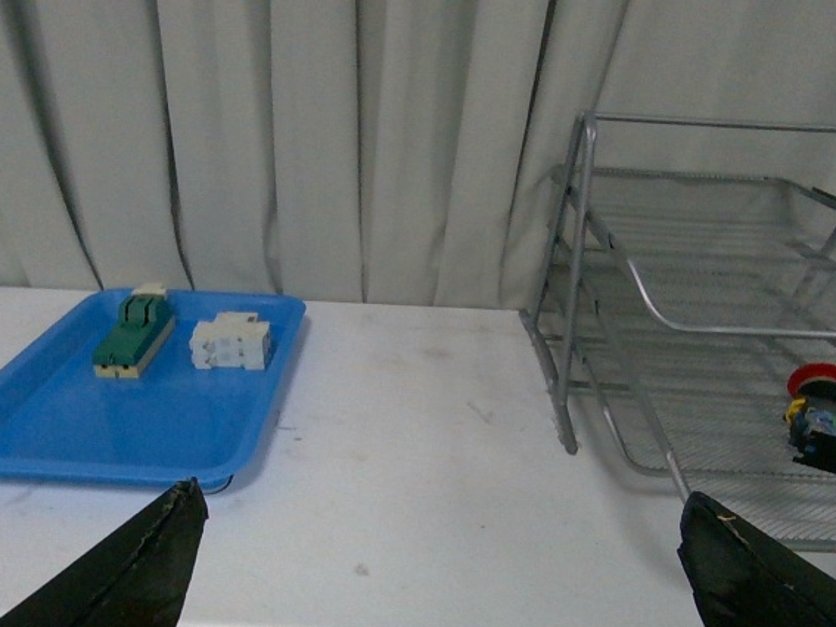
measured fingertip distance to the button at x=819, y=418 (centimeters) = 38
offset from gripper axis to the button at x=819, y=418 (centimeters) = right by 27; down by 15
